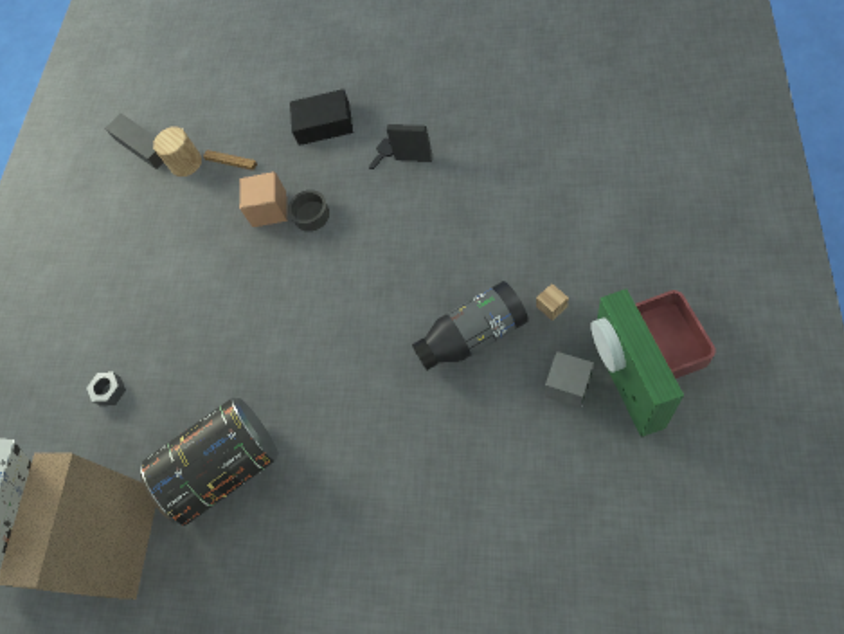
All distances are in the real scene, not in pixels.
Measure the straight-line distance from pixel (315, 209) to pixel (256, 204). 0.071 m
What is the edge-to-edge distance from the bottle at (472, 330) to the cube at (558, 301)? 0.020 m
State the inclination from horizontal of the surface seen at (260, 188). 0 deg
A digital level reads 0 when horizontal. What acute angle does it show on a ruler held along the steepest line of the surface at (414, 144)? 90 deg
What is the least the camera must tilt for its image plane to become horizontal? 26 deg
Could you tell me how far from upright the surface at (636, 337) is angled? 90 deg
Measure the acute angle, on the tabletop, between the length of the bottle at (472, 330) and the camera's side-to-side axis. 29 deg
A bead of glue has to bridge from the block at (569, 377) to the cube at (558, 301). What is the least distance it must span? 0.047 m
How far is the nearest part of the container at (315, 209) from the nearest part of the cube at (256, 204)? 0.007 m
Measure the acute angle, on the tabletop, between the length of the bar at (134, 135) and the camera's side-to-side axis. 39 deg
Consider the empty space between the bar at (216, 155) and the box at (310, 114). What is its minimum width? 0.056 m
